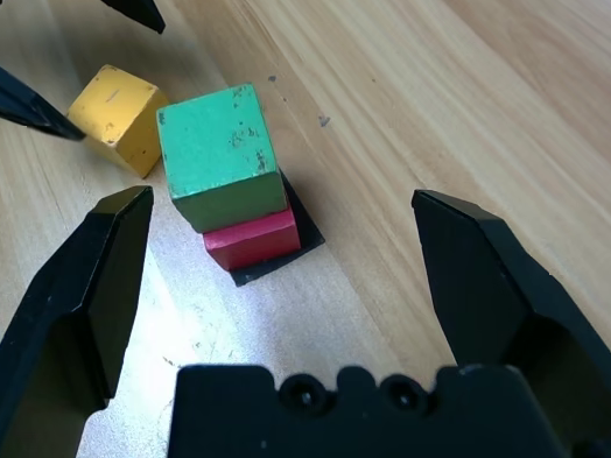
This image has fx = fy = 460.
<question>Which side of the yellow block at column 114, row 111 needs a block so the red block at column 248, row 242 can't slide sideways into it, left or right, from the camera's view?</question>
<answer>right</answer>
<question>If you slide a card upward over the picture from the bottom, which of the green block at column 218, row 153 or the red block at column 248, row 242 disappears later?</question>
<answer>the green block</answer>
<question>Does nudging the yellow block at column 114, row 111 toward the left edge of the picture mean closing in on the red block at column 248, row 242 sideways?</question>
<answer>no</answer>
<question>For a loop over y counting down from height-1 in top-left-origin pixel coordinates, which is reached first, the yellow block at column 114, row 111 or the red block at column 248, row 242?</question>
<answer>the red block</answer>
